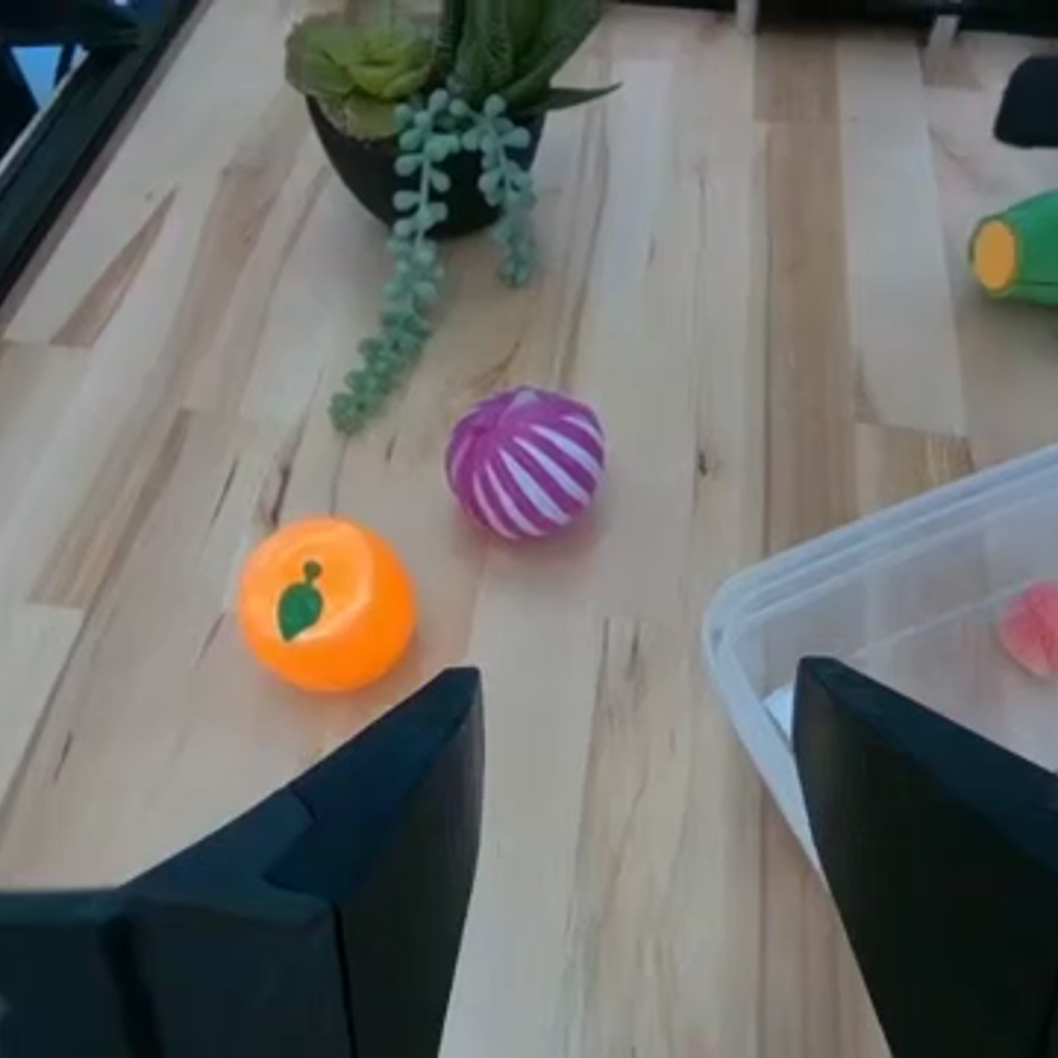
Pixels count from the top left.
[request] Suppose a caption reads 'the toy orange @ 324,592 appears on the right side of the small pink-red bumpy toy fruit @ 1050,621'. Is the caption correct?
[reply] no
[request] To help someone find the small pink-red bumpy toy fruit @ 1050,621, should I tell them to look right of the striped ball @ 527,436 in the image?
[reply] yes
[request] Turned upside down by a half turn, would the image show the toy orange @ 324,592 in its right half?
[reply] yes
